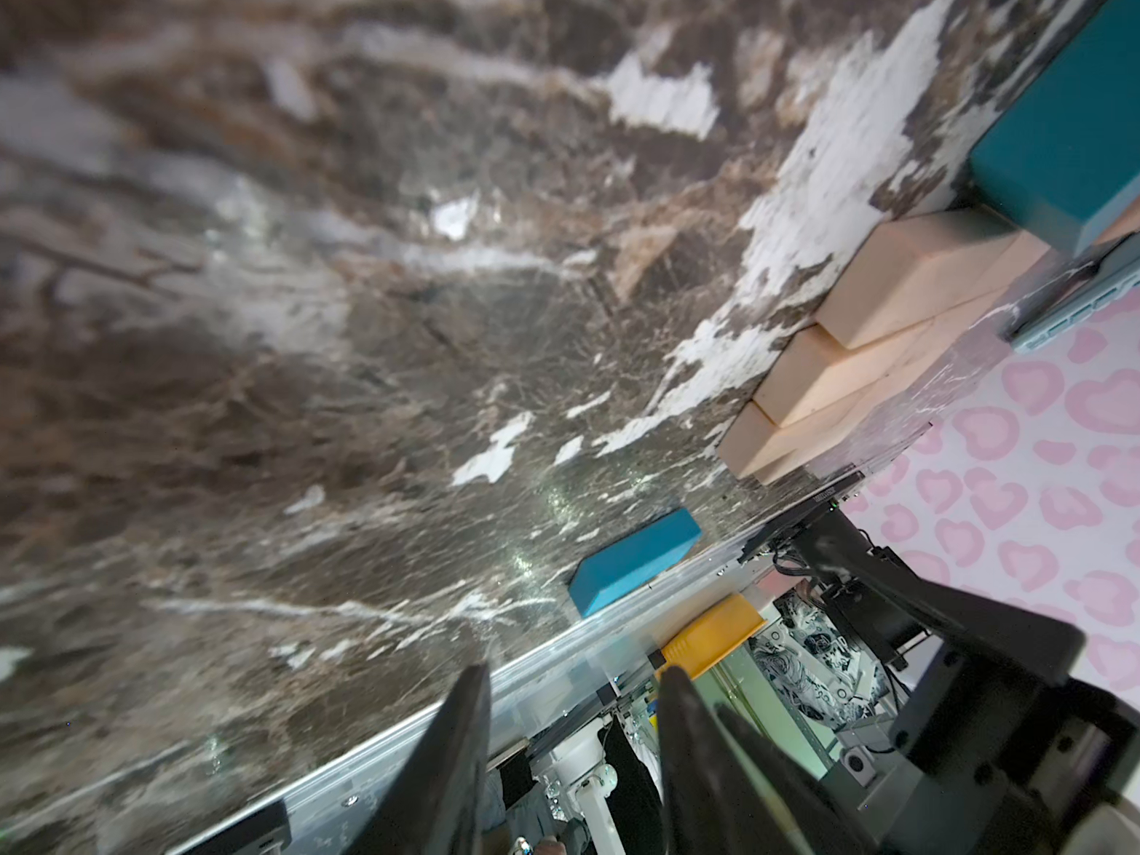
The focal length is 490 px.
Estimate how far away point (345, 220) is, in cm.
5.2
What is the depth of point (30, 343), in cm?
4.5
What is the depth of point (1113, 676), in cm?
60.2
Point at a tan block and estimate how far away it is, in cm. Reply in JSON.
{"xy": [919, 268], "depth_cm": 12.2}
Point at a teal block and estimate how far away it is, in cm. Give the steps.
Location: (656, 547)
Edges: (571, 596), (696, 524)
Size in pixels = sqrt((696 - 571)^2 + (596 - 524)^2) = 144 px
Actual size: about 6.6 cm
Distance = focal length * actual size / size in pixels = 490 * 6.6 / 144 = 22.5 cm
